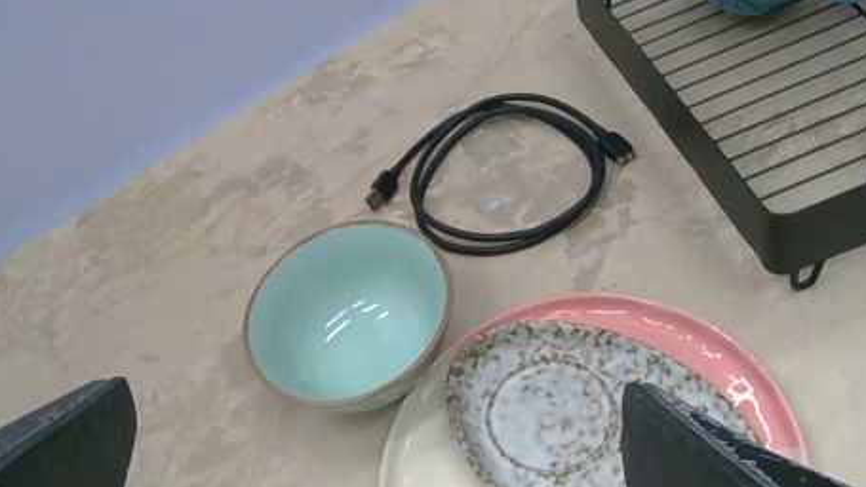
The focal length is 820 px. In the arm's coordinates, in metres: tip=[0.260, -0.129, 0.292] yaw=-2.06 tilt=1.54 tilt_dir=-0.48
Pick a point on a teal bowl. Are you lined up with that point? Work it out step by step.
Teal bowl: pixel (354, 292)
Spot straight below the gripper: below the image
Error right in the image ~ -0.098 m
Error up in the image ~ 0.222 m
Image right, in the arm's axes = (cos(yaw), sin(yaw)) = (cos(-2.06), sin(-2.06)) = (-0.470, -0.883)
Image up, in the arm's axes = (-sin(yaw), cos(yaw)) = (0.883, -0.470)
Move = error right * image right + error up * image up = -0.098 * (-0.470, -0.883) + 0.222 * (0.883, -0.470) = (0.242, -0.018) m
Target = tip + move = (0.260, -0.129) + (0.242, -0.018) = (0.502, -0.147) m
Distance to move = sqrt(0.242**2 + (-0.018)**2) = 0.243 m
Lined up (within 0.02 m)? 0.243 >= 0.02, so no
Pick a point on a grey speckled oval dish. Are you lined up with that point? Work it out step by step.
Grey speckled oval dish: pixel (541, 373)
Spot straight below the gripper: below the image
Error right in the image ~ 0.004 m
Error up in the image ~ 0.163 m
Image right, in the arm's axes = (cos(yaw), sin(yaw)) = (cos(-2.06), sin(-2.06)) = (-0.470, -0.883)
Image up, in the arm's axes = (-sin(yaw), cos(yaw)) = (0.883, -0.470)
Move = error right * image right + error up * image up = 0.004 * (-0.470, -0.883) + 0.163 * (0.883, -0.470) = (0.142, -0.080) m
Target = tip + move = (0.260, -0.129) + (0.142, -0.080) = (0.402, -0.209) m
Distance to move = sqrt(0.142**2 + (-0.080)**2) = 0.163 m
Lined up (within 0.02 m)? 0.163 >= 0.02, so no
